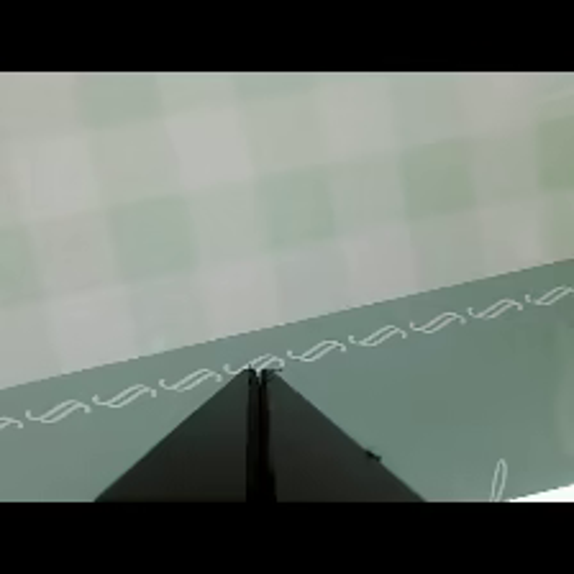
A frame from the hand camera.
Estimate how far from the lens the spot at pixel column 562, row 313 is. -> 354 mm
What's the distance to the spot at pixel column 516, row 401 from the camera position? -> 356 mm
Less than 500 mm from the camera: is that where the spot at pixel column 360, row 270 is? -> yes
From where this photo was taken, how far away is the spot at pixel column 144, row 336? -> 323 mm
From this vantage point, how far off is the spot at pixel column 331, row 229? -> 331 mm
